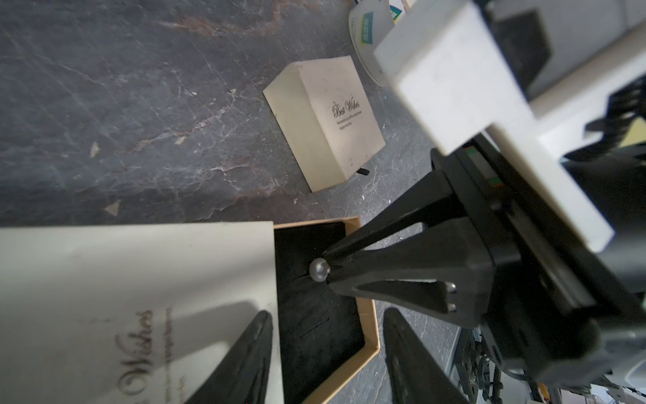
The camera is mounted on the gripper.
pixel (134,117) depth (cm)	10.7
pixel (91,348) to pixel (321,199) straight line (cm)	14.4
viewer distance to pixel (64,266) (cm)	6.1
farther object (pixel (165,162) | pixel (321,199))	pixel (321,199)
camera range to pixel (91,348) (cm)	6.1
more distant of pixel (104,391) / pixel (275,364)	pixel (275,364)
